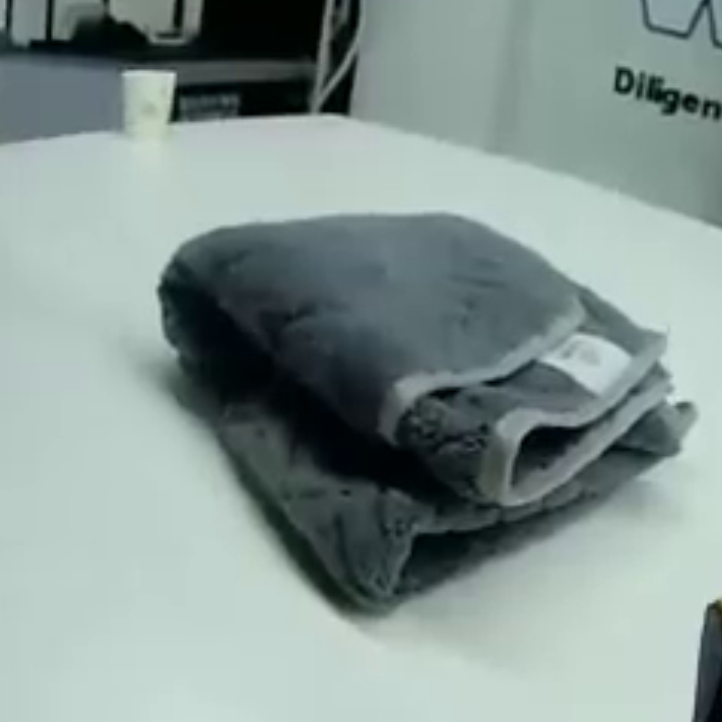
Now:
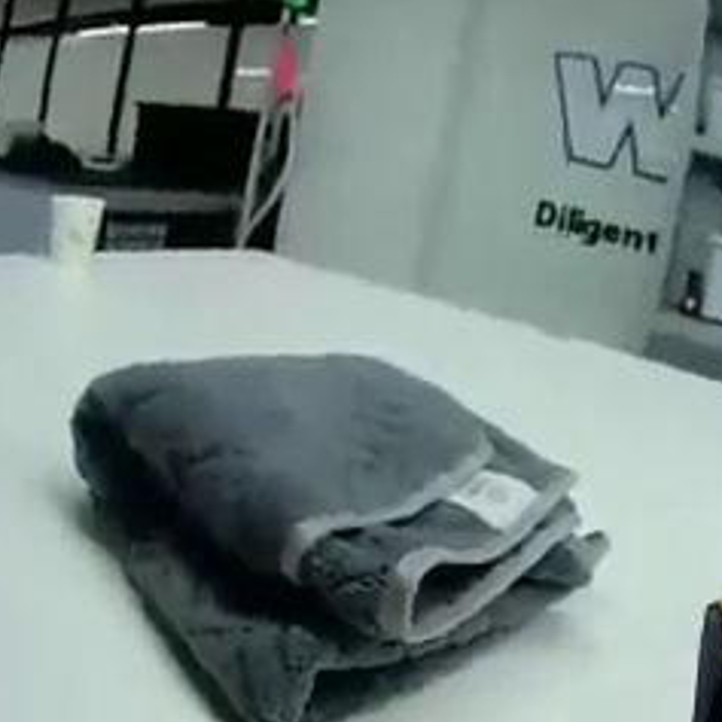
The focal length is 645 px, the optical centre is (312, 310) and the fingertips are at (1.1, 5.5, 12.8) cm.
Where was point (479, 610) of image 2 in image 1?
[573, 476]
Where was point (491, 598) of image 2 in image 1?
[584, 464]
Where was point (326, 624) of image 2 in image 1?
[424, 487]
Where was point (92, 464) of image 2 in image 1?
[182, 331]
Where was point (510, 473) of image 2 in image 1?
[602, 336]
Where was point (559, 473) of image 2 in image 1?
[650, 338]
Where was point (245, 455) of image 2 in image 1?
[339, 311]
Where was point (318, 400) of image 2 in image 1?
[412, 258]
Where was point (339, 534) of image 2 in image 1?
[437, 394]
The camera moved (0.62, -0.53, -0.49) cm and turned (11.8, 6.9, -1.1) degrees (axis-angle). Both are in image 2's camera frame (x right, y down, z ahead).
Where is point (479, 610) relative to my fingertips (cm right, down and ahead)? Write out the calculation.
Same point in image 1: (573, 476)
Lens distortion: too large to triangulate
Depth by eye ~ 21.3 cm
Right of the camera ~ 6.2 cm
Down from the camera ~ 11.0 cm
From the fingertips = (right, down, depth) - fingertips = (6.2, 11.0, 21.3) - (1.1, 5.5, 12.8) = (5.1, 5.5, 8.5) cm
Between the fingers? no
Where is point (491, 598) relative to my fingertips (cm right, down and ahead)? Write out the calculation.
Same point in image 1: (584, 464)
Lens distortion: too large to triangulate
Depth by eye ~ 20.3 cm
Right of the camera ~ 6.3 cm
Down from the camera ~ 10.1 cm
From the fingertips = (right, down, depth) - fingertips = (6.3, 10.1, 20.3) - (1.1, 5.5, 12.8) = (5.2, 4.6, 7.5) cm
Between the fingers? no
